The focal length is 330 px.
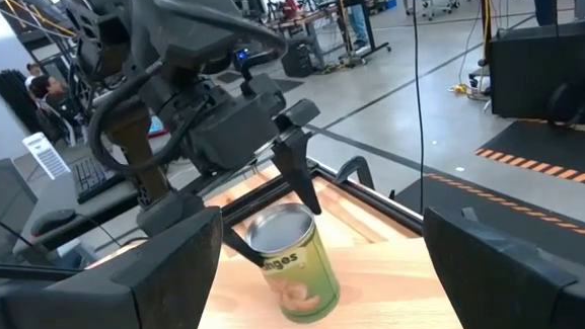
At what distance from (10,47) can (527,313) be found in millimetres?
5834

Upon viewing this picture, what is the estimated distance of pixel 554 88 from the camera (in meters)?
1.995

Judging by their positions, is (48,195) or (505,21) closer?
(48,195)

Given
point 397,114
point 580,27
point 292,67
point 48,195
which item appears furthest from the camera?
point 292,67

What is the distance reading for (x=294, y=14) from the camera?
4778 millimetres

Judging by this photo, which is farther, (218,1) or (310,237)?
(310,237)

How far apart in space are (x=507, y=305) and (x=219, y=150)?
0.655 ft

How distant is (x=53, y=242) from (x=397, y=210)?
94.4 cm

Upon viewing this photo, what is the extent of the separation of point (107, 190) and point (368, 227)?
870mm

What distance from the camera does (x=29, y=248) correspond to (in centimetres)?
90.9

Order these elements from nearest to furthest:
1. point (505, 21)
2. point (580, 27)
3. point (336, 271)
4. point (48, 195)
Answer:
point (336, 271)
point (48, 195)
point (580, 27)
point (505, 21)

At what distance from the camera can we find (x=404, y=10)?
238.17 inches

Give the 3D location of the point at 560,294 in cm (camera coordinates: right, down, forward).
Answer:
(4.9, 2.4, 5.8)

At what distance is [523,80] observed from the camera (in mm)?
2110

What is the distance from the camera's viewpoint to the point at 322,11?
4.568 meters

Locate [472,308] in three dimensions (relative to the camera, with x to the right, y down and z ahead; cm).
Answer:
(4.6, 3.7, 8.3)

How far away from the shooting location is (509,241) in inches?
3.04

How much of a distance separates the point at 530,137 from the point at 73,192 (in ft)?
8.176

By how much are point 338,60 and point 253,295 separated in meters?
4.984

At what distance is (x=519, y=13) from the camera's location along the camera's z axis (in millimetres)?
4032

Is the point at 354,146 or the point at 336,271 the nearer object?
the point at 336,271

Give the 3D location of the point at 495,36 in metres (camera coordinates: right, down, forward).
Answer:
(1.380, -0.869, 2.188)

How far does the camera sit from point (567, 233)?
4.619ft
